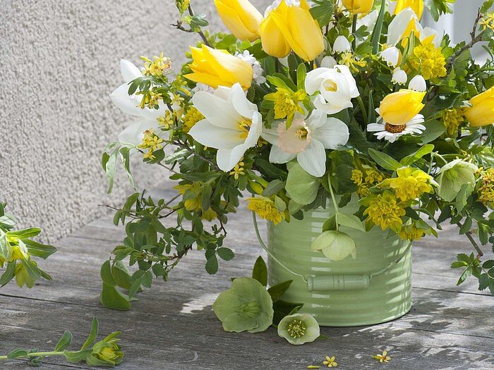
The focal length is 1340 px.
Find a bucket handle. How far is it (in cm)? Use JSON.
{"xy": [331, 278], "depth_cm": 138.8}
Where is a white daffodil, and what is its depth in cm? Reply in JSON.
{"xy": [226, 124], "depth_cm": 131.7}
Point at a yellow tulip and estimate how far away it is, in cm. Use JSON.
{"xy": [218, 68], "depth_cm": 131.4}
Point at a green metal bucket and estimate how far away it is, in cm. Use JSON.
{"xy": [343, 278], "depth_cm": 139.0}
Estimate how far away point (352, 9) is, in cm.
137.4
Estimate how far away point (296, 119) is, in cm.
130.9
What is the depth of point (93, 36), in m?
1.79
